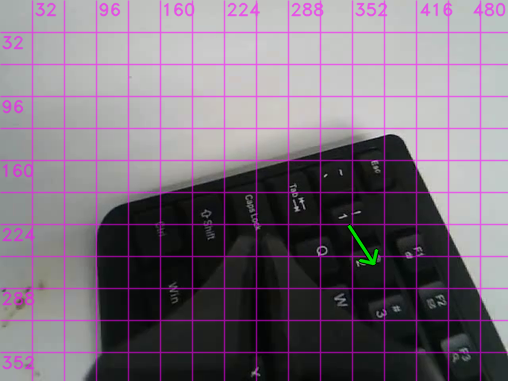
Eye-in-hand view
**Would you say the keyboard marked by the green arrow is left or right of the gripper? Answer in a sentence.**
The keyboard marked by the green arrow lies to the gripper's right.

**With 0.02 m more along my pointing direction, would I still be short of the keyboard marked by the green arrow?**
Yes

